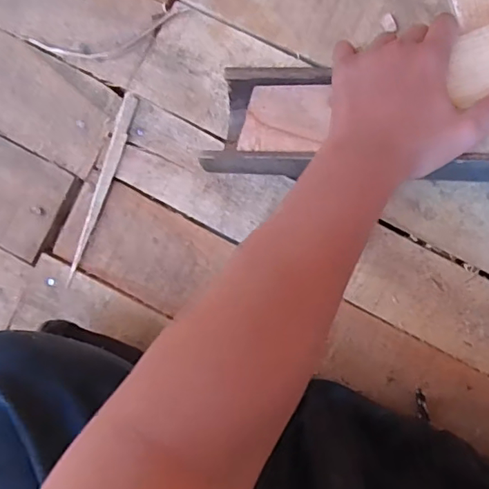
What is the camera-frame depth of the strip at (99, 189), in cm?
45.6
